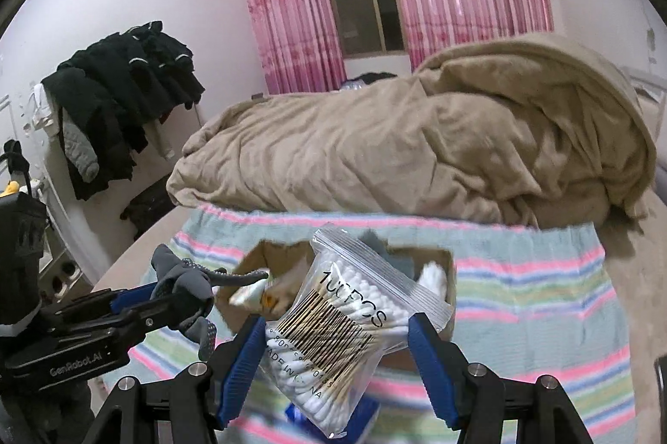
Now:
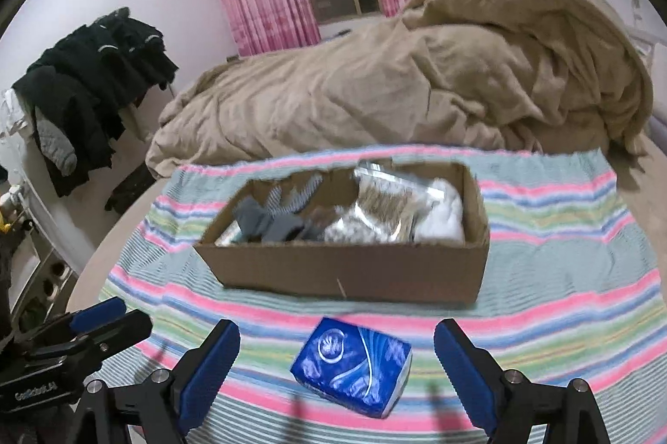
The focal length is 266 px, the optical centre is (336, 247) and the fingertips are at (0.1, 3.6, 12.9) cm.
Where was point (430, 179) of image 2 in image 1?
[419, 264]
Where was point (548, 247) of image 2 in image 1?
[521, 325]
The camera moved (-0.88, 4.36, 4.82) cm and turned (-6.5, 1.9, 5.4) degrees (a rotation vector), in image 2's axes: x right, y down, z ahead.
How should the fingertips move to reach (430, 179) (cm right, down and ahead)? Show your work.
Same point in image 1: (419, 264)
Lens distortion: too large to triangulate
Depth by eye: about 24.4 cm
Right of the camera: about 9.2 cm
Down from the camera: about -6.7 cm
Offset = (right, down, depth) - fingertips = (9.2, -6.7, 24.4) - (0.1, 3.6, 12.9) = (9.1, -10.3, 11.5) cm
Between the fingers? no
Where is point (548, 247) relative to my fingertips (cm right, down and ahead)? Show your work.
Same point in image 1: (521, 325)
Lens distortion: too large to triangulate
Depth by eye: about 21.2 cm
Right of the camera: about 22.0 cm
Down from the camera: about 0.0 cm
Offset = (right, down, depth) - fingertips = (22.0, 0.0, 21.2) - (0.1, 3.6, 12.9) = (21.9, -3.6, 8.3) cm
Between the fingers? no
